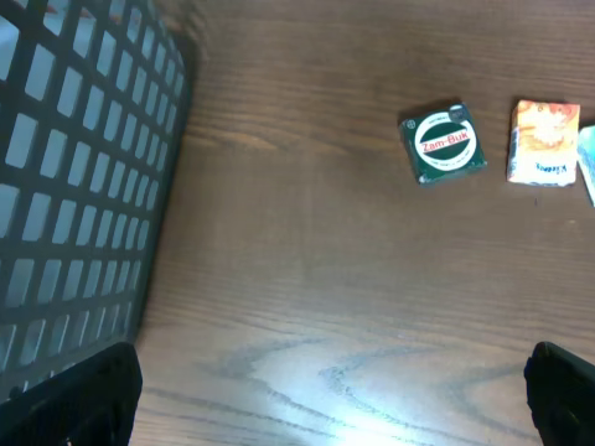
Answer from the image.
**Question:** How far away does the surface at (427, 186) sit from the point where this was shot?
[A] 38 cm [B] 26 cm
**Answer:** [A] 38 cm

**Question:** Please tell me the depth of the surface at (150, 98) as seen from the camera.
[A] 33 cm [B] 47 cm
**Answer:** [A] 33 cm

**Question:** Camera-to-surface at (521, 180) range?
[A] 36 cm [B] 16 cm
**Answer:** [A] 36 cm

**Question:** how far away is the surface at (71, 91) from the camera in this shot
[A] 23 cm [B] 49 cm
**Answer:** [A] 23 cm

**Question:** How far into the scene is the surface at (498, 162), counting from the camera?
[A] 97 cm [B] 38 cm [C] 61 cm [D] 23 cm
**Answer:** [B] 38 cm

**Question:** How far do you reckon the surface at (498, 162) is from the surface at (150, 98)?
[A] 17 cm [B] 32 cm [C] 9 cm [D] 61 cm
**Answer:** [B] 32 cm

**Question:** What is the depth value of the surface at (334, 138)?
[A] 40 cm [B] 70 cm
**Answer:** [A] 40 cm

**Question:** How far is the surface at (533, 300) away from the surface at (334, 138)?
[A] 25 cm [B] 6 cm [C] 16 cm [D] 10 cm
**Answer:** [A] 25 cm

